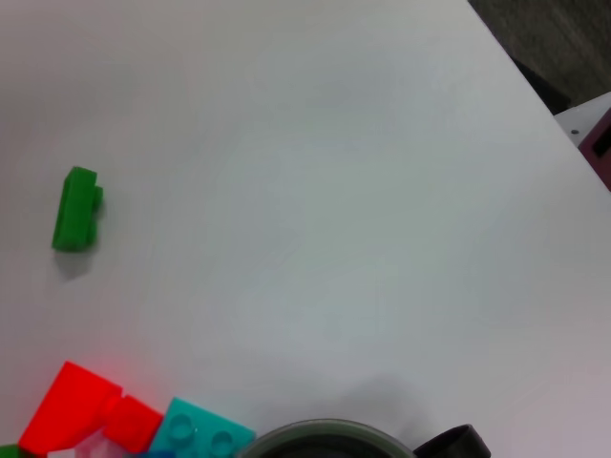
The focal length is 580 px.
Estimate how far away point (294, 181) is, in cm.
24.7
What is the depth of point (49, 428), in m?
0.199
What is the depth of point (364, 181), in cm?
24.6
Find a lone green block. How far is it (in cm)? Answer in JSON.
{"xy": [76, 208], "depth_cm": 22.9}
